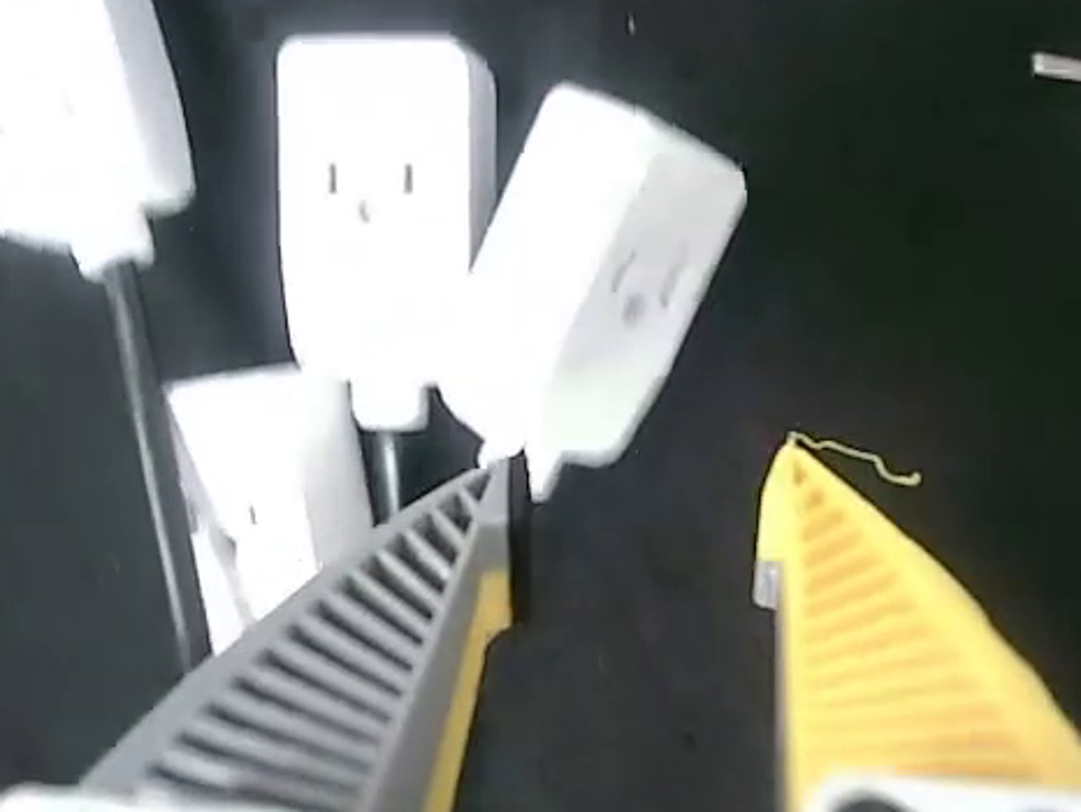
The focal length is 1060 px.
### Check the length of the white plug at (383, 117).
A) 55.0 cm
B) 12.4 cm
C) 5.9 cm
D) 26.1 cm
C

### How far from the camera would you say the white plug at (383, 117) is?
A) 15.4 cm
B) 8.9 cm
C) 3.0 cm
D) 5.2 cm
A

### how wide would u say the white plug at (383, 117) is
A) 3.0 cm
B) 5.3 cm
A

